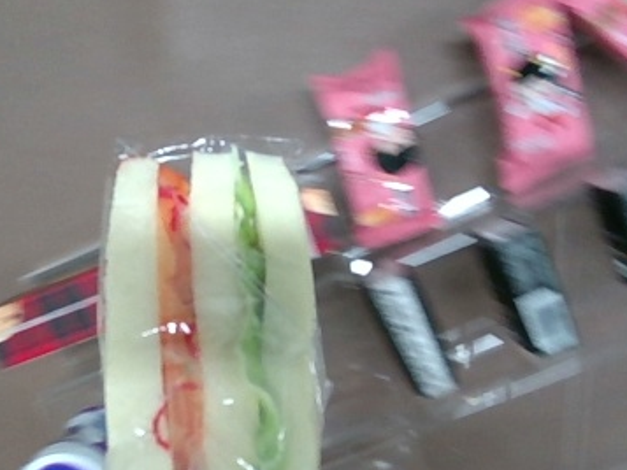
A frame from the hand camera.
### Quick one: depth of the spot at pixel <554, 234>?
51.8 centimeters

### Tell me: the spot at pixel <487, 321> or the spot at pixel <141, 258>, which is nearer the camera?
The spot at pixel <141, 258>

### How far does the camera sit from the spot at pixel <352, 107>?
45.2 centimeters

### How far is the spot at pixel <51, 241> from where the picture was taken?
52.2 centimeters

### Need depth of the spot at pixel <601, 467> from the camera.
54.3 centimeters

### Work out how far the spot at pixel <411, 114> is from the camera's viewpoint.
51.5 centimeters

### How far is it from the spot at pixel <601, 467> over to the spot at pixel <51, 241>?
47.4 centimeters

